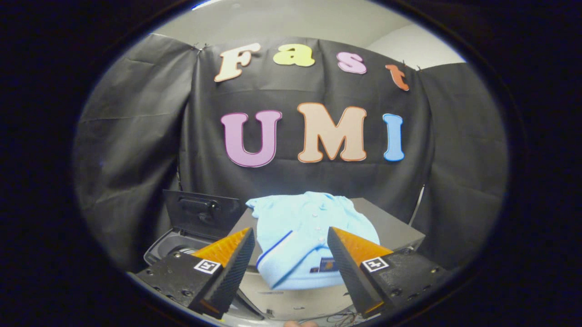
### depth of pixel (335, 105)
It's about 63.1cm away.

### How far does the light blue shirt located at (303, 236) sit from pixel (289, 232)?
About 2.7cm.

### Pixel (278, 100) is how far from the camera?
61.4cm from the camera.

